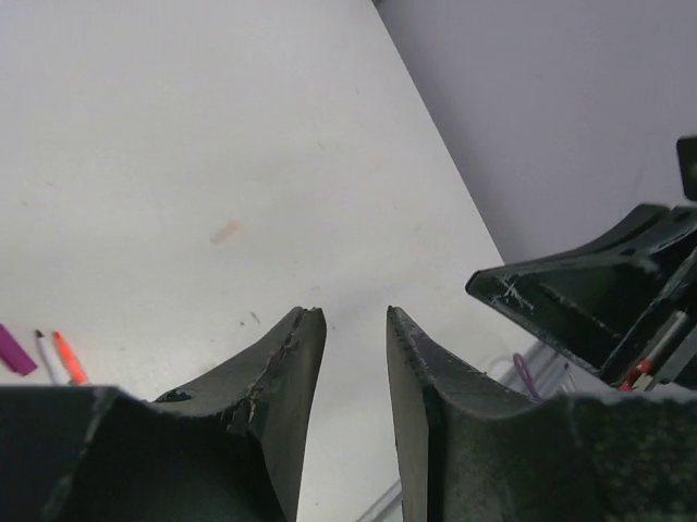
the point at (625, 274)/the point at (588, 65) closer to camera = the point at (625, 274)
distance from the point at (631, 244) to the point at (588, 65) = 53.8 cm
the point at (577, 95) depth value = 65.1 cm
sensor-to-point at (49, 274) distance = 34.4 cm
